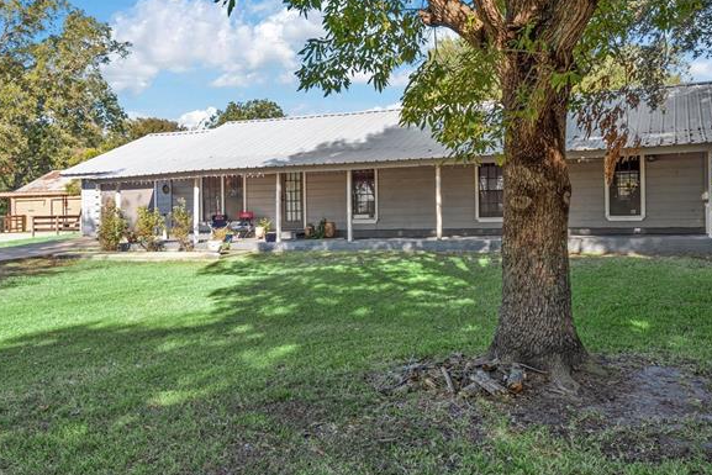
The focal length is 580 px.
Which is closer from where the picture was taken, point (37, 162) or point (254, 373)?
point (254, 373)

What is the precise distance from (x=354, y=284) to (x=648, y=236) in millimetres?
8119

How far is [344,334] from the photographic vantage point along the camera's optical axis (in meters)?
6.44

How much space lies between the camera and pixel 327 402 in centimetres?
427

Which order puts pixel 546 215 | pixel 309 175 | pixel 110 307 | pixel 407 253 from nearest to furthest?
pixel 546 215 → pixel 110 307 → pixel 407 253 → pixel 309 175

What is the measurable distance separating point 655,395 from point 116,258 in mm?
15079

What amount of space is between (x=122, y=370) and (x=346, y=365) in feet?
6.67

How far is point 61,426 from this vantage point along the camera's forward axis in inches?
164

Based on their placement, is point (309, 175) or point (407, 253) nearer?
point (407, 253)

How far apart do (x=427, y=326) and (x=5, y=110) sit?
37626 millimetres

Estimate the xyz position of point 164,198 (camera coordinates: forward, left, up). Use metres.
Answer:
(23.94, 7.51, 1.61)

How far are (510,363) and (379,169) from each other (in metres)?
13.6

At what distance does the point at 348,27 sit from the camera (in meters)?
4.91

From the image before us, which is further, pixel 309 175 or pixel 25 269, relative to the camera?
pixel 309 175

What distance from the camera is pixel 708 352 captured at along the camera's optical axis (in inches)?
200

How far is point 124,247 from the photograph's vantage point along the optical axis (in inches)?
744

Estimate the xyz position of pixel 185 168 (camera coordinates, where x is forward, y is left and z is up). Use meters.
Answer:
(18.35, 5.14, 2.15)

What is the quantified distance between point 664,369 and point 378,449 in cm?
265

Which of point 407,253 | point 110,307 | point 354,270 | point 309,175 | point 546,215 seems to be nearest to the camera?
point 546,215

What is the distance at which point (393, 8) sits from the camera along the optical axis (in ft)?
16.6

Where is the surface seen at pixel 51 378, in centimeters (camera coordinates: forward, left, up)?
(539, 263, -122)

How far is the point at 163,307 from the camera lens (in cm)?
886

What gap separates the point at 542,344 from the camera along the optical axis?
4323mm
